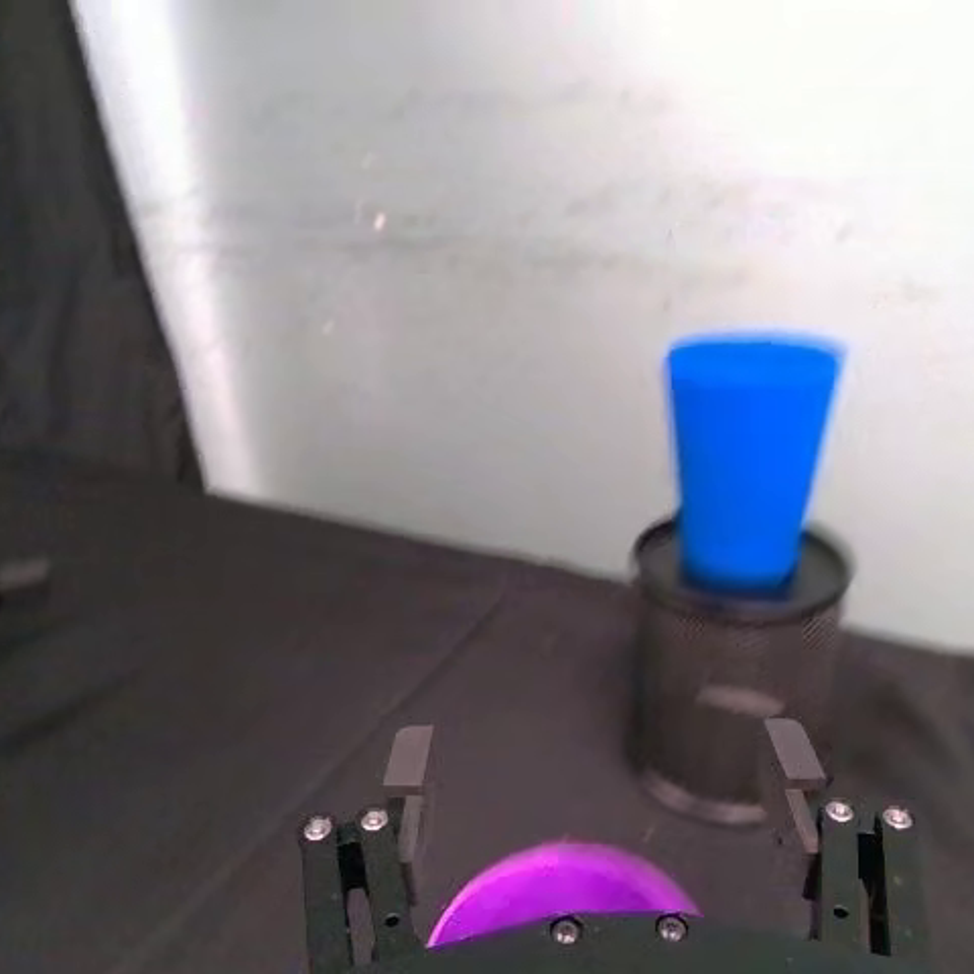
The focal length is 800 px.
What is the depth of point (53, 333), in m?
0.813
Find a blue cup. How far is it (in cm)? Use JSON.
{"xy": [751, 394], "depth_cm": 25.9}
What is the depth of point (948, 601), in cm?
70.4
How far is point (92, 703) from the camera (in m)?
0.393
